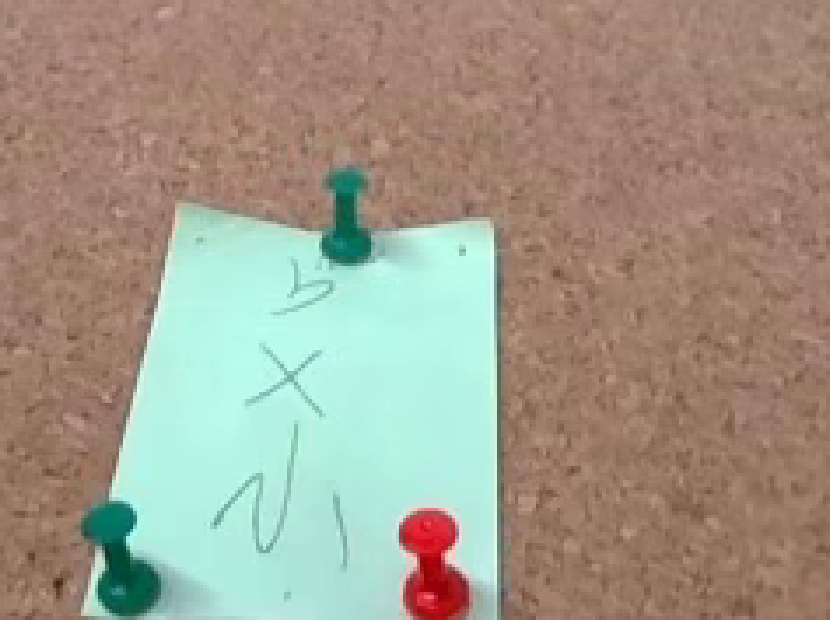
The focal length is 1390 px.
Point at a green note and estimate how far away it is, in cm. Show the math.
Location: (306, 418)
Edges: (131, 413), (498, 434)
Size in pixels = √((498 - 131)² + (434 - 413)²) = 368 px
Real size ≈ 4.9 cm
Distance = focal length · real size / size in pixels = 1390 · 4.9 / 368 = 18.5 cm
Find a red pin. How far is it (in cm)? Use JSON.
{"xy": [432, 569], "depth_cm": 16.3}
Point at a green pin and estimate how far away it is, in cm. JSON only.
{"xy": [348, 229], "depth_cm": 20.9}
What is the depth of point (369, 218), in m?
0.219
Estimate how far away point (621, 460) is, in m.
0.180
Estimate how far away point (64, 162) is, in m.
0.232
